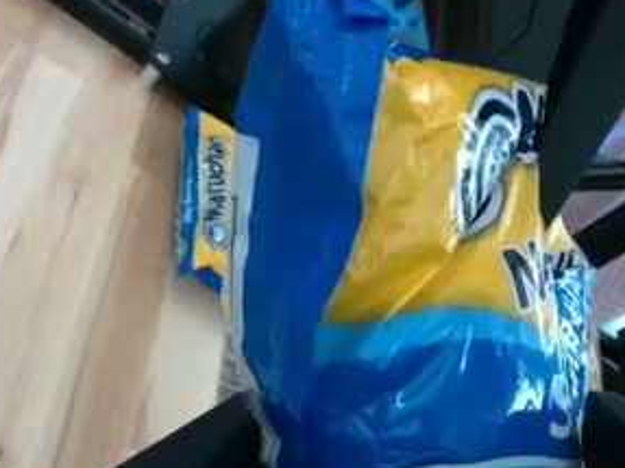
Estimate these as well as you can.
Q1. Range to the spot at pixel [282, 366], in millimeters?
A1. roughly 89 mm

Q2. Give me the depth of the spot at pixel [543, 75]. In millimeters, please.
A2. roughly 116 mm

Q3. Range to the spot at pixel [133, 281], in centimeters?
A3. roughly 41.4 cm

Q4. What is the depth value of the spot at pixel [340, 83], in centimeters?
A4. roughly 8.8 cm

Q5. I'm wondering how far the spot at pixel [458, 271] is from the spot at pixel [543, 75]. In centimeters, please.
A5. roughly 4.5 cm

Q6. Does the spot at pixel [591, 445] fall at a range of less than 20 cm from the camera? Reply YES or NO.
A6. YES

